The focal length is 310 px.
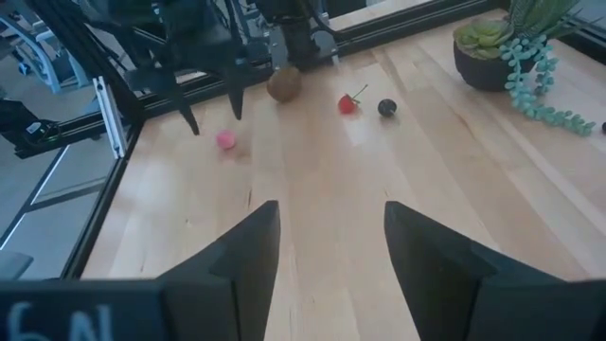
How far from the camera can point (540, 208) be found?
0.280 m

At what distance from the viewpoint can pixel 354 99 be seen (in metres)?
0.457

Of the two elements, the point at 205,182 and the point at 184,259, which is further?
the point at 205,182

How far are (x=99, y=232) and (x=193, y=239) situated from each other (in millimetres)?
158

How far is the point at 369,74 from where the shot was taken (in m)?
0.505

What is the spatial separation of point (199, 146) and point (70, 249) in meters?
0.221

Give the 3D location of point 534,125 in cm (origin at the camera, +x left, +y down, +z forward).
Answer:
(-26.3, -5.0, 34.4)

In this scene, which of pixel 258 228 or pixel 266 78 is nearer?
pixel 258 228

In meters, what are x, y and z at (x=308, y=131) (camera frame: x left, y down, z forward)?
(-0.009, -0.056, 0.448)

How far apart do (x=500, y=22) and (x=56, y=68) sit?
2743 millimetres

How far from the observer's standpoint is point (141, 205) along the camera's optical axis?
0.434 metres

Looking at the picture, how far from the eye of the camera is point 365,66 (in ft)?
1.719

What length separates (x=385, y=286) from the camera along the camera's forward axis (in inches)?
10.66

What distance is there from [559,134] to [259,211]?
37.4cm

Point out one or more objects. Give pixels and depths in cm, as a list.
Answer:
- dark berry [387, 108]: 41.2 cm

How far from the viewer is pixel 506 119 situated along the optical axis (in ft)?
1.189

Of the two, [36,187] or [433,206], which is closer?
[433,206]

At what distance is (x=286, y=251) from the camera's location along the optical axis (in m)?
0.322
